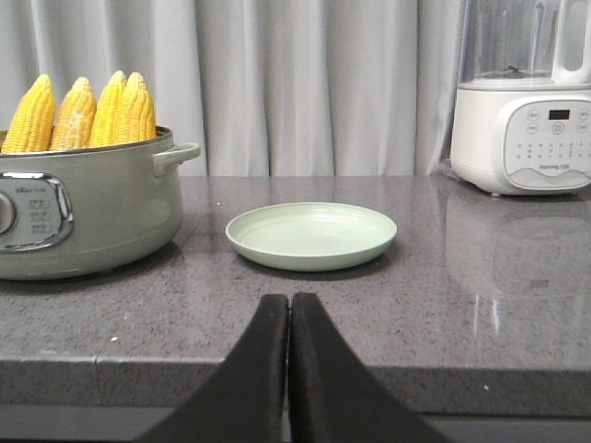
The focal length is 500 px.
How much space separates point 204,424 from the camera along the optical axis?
0.068 meters

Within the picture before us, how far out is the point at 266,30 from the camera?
898 millimetres

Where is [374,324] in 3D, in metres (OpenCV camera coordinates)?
(0.065, 0.085, 0.419)

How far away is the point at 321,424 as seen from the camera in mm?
69

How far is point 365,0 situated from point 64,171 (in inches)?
25.46

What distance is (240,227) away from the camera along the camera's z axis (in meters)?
0.605

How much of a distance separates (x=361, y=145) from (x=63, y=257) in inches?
24.59

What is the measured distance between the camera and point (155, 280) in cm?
50.7

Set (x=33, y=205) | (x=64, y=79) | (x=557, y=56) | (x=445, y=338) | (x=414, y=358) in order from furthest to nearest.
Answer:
(x=64, y=79) → (x=557, y=56) → (x=33, y=205) → (x=445, y=338) → (x=414, y=358)

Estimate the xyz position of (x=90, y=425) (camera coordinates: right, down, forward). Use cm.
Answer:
(-16.0, 15.9, 39.9)

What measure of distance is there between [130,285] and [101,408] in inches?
5.30

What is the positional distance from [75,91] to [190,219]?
22.2 cm

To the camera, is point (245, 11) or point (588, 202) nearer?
point (588, 202)

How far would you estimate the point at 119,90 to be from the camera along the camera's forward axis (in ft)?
2.058

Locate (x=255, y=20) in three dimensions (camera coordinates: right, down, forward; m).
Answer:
(-0.071, -0.357, 0.880)

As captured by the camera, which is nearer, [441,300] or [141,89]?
[441,300]

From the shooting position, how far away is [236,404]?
0.241 ft

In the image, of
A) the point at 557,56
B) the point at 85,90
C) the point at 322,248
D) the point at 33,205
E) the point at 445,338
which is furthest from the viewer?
the point at 557,56

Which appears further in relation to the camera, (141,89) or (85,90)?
(85,90)

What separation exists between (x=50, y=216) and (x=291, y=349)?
1.369ft

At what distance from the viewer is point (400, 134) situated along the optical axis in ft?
3.079

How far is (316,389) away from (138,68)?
0.957m

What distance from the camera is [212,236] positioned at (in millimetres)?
635
